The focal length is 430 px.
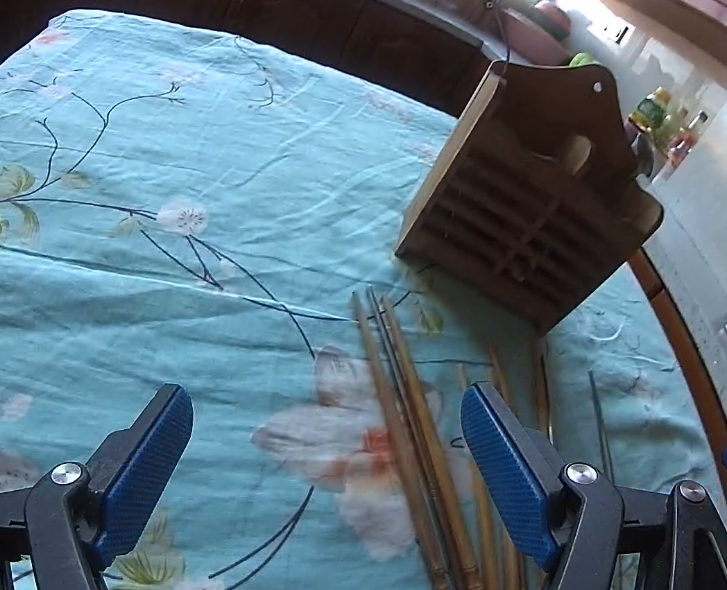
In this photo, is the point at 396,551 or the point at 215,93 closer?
the point at 396,551

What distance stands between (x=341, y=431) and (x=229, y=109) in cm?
27.1

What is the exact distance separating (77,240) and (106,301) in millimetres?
43

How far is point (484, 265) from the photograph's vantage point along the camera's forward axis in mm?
286

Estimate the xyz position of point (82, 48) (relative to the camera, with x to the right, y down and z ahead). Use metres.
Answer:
(-0.260, -0.232, 0.288)

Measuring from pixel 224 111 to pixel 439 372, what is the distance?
0.847ft

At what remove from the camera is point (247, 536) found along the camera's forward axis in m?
0.142

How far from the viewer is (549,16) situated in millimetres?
1269

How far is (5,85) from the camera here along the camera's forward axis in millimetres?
217

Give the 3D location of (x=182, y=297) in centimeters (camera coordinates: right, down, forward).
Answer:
(-8.8, 0.2, 19.5)

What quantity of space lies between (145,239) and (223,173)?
83 millimetres

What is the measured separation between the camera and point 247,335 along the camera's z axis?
0.654ft

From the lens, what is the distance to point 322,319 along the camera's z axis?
22.7 cm

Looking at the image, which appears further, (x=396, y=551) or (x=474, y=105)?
(x=474, y=105)

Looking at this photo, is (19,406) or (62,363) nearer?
(19,406)

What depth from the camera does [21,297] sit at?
14.9 centimetres

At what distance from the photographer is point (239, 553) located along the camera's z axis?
136 millimetres

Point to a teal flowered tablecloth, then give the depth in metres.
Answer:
[100,250], 0.186 metres
